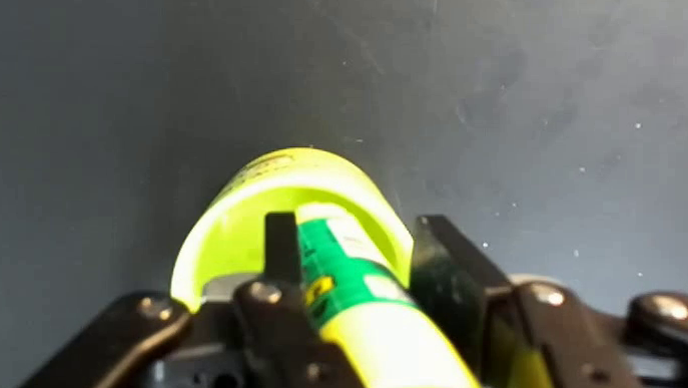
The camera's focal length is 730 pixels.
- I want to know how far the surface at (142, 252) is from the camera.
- about 0.344 m
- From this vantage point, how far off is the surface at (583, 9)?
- about 0.333 m
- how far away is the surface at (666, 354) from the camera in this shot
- about 0.124 m
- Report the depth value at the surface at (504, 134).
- about 0.341 m
